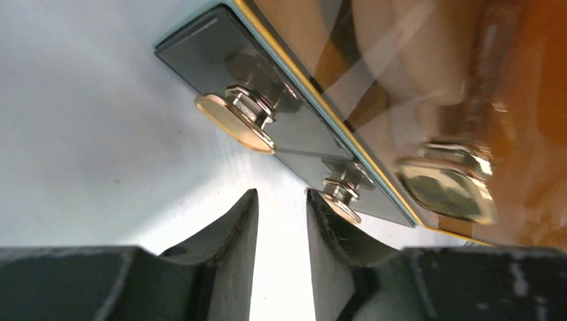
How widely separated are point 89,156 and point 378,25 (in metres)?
0.123

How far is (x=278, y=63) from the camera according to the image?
0.097 metres

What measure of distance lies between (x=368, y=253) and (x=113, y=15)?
0.453 feet

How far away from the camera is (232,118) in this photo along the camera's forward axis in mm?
111

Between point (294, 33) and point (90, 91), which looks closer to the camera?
point (294, 33)

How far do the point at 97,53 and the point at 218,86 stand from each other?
0.052m

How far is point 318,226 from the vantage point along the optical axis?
3.85 inches

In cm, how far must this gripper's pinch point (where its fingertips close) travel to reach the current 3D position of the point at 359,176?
4.2

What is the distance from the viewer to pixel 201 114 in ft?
0.503

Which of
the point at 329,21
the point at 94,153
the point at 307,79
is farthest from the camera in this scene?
the point at 94,153

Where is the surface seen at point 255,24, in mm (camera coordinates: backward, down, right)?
(-87, -42, -9)

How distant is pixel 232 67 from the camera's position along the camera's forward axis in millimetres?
111

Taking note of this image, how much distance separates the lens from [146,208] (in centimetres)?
14.0

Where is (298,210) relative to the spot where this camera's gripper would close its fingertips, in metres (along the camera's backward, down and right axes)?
(-0.060, 0.018, 0.011)

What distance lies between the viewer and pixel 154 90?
0.448 feet

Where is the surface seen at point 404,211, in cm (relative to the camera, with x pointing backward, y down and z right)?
(-16.7, 2.9, 7.0)

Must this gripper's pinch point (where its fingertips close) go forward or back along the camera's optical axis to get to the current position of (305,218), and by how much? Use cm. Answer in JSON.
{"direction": "forward", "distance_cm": 6.4}

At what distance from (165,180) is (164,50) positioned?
62mm

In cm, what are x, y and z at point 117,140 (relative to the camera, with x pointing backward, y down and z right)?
(-12.9, -1.0, -7.6)

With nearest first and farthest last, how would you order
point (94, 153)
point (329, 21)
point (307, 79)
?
point (329, 21) → point (307, 79) → point (94, 153)

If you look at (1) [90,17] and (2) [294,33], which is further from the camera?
(1) [90,17]

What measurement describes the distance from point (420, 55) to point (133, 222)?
137mm

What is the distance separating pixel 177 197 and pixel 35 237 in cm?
5.8

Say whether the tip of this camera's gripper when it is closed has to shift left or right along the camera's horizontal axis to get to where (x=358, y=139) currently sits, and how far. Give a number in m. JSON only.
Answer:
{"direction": "right", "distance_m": 0.033}

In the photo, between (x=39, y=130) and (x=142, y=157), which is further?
(x=142, y=157)

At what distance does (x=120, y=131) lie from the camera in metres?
0.129

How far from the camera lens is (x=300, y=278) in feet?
0.716
